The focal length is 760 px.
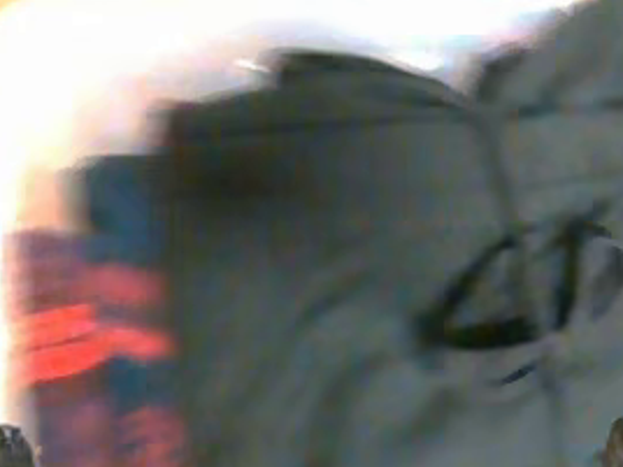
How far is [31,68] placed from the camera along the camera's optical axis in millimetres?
300

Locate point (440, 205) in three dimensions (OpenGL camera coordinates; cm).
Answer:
(4.5, 1.0, -26.7)

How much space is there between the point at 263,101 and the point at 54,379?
0.13m

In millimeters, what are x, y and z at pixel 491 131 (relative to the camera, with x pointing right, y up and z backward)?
(66, 38, -277)

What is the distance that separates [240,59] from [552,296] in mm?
172

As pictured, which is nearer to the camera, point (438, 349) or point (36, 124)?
point (438, 349)

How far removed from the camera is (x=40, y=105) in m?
0.31

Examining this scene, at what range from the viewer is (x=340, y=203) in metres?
0.26

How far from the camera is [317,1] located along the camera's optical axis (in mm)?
315

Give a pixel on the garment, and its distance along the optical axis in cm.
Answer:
(600, 310), 25.7 cm

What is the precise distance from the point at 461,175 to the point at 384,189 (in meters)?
0.03

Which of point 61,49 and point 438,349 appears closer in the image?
point 438,349

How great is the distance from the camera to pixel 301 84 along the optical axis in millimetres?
277

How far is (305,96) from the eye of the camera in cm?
27.5

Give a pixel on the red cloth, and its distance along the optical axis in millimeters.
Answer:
(75, 354), 283 millimeters

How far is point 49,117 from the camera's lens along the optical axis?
32.0 centimetres

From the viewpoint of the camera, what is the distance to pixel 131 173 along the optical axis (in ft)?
0.94

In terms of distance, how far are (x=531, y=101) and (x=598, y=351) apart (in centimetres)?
9.5
